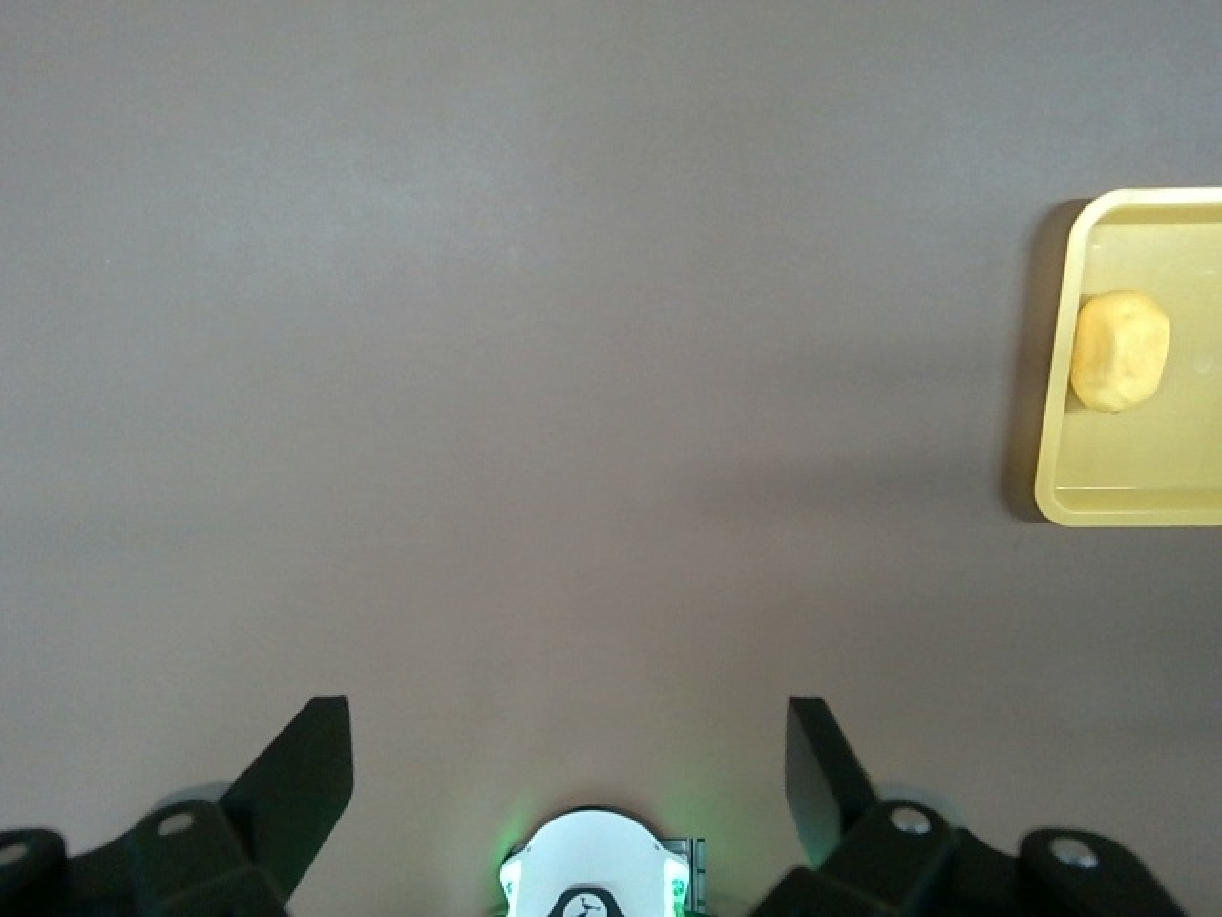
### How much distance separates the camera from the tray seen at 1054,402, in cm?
It's 58.7cm away.

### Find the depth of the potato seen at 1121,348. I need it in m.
The camera is 0.551m from the potato seen at 1121,348.

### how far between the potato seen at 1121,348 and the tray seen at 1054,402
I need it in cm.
~5.9cm

